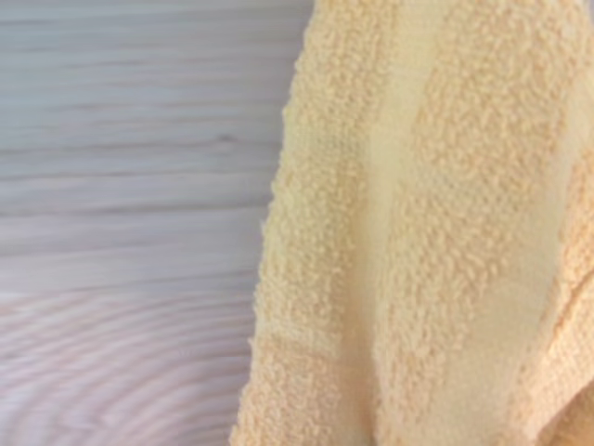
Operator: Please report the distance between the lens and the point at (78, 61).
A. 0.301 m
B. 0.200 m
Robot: B
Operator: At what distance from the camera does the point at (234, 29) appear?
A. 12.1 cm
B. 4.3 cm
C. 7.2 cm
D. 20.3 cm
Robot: D
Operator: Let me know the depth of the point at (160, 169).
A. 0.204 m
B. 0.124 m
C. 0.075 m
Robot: A
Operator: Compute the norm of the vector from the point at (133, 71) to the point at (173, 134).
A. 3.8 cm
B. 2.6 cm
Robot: B
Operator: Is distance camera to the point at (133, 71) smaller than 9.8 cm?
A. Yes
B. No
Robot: B
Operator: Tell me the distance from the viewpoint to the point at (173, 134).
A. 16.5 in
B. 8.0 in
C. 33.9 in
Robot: B
